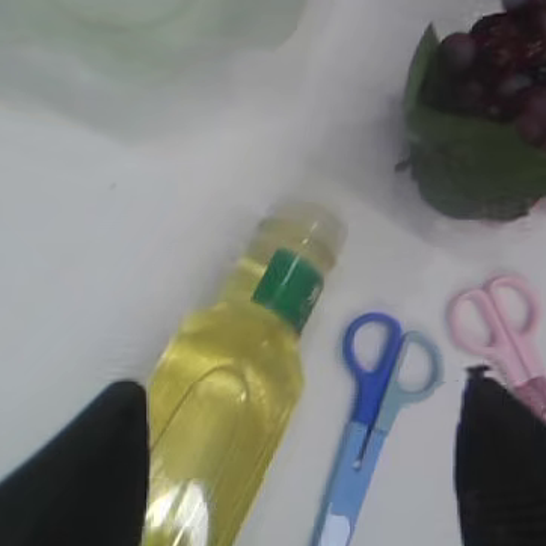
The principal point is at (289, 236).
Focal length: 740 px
**Output the position of the bottle minus the position of the fingertips, along camera axes x right, y down, z forward, in cm.**
[-2.8, 4.1, 16.2]

